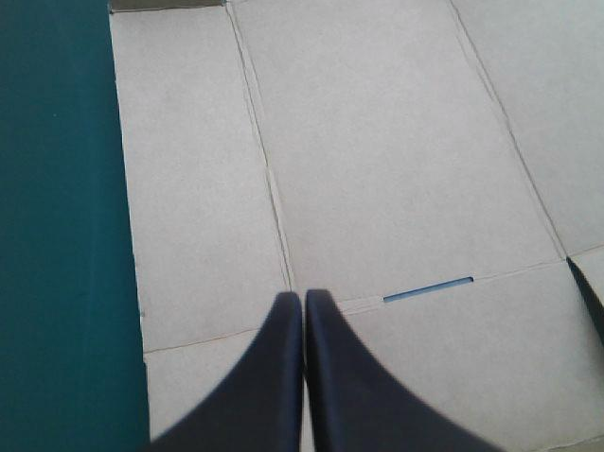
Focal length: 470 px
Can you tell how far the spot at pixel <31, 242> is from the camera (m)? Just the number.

0.356

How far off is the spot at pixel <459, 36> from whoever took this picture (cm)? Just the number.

36.1

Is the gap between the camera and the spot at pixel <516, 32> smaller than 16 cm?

Nope.

